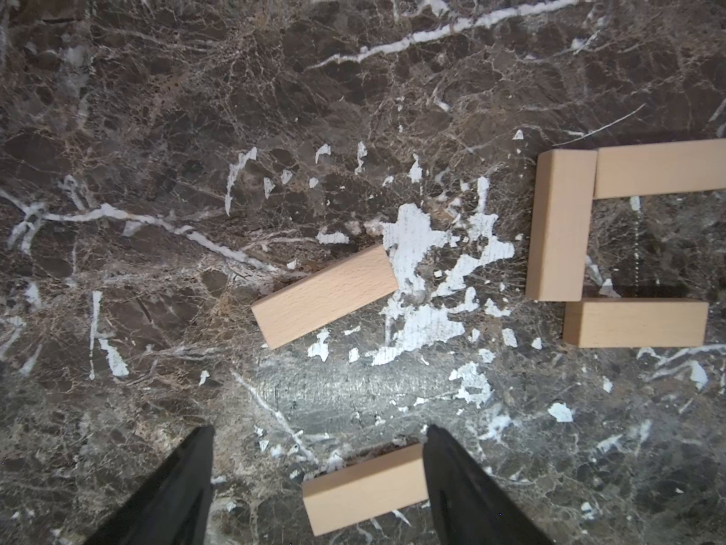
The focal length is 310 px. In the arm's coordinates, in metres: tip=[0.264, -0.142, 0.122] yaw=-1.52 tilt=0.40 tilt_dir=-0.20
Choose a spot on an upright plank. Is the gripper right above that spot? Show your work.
Upright plank: pixel (558, 226)
Going straight down, the gripper lands at: (302, 338)
Offset right in the picture ≈ 0.162 m
Offset up in the picture ≈ 0.069 m
Picture right, in the arm's axes = (cos(yaw), sin(yaw)) = (cos(-1.52), sin(-1.52)) = (0.051, -0.999)
Picture up, in the arm's axes = (-sin(yaw), cos(yaw)) = (0.999, 0.051)
Move = offset right * picture right + offset up * picture up = 0.162 * (0.051, -0.999) + 0.069 * (0.999, 0.051) = (0.077, -0.158) m
Target = tip + move = (0.264, -0.142) + (0.077, -0.158) = (0.341, -0.300) m
Distance to move = sqrt(0.077^2 + (-0.158)^2) = 0.176 m
Lined up (within 0.02 m)? 0.176 >= 0.02, so no
